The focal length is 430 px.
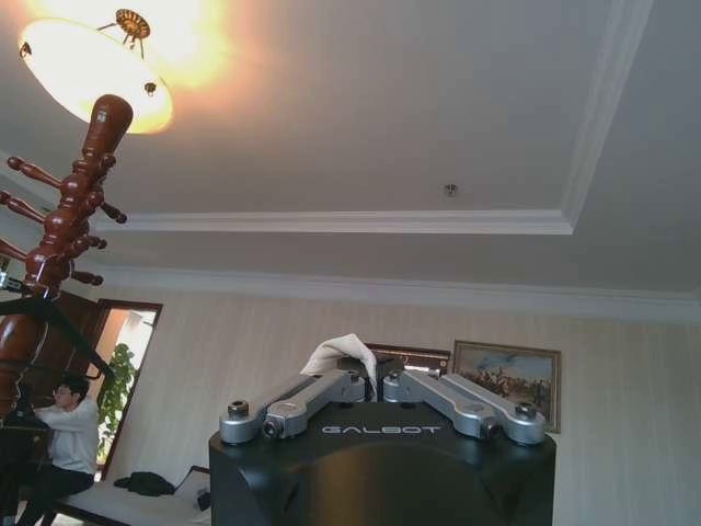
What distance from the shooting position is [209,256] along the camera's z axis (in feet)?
13.781

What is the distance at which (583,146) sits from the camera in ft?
6.834

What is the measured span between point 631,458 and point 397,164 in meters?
2.585

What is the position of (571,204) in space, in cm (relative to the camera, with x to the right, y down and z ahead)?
(133.7, -36.5, 251.8)

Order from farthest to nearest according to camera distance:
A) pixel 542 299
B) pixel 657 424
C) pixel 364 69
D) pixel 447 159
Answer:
pixel 542 299 > pixel 657 424 > pixel 447 159 > pixel 364 69

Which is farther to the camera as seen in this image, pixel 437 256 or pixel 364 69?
pixel 437 256

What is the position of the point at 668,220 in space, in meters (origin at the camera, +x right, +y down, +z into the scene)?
(1.829, -0.256, 2.395)

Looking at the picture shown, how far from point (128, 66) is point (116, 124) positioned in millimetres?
718

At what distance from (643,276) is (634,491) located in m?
1.471

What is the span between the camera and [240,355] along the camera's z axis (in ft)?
13.781

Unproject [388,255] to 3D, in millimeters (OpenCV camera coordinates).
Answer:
(352, -82, 3485)

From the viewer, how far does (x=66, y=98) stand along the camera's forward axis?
5.852 ft

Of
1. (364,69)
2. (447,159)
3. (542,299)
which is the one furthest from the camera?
(542,299)

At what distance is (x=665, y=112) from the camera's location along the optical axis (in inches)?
67.38

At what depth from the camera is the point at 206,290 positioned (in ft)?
15.240

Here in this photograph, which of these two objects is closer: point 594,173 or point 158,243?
point 594,173

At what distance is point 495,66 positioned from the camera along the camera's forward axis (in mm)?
1783

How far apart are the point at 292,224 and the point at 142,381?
2524 millimetres

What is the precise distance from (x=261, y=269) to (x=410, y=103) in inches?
103.84

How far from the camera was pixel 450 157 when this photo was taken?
2389 millimetres

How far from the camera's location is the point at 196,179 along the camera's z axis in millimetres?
3093

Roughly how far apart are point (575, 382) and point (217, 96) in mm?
3154

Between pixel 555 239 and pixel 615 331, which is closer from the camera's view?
pixel 555 239
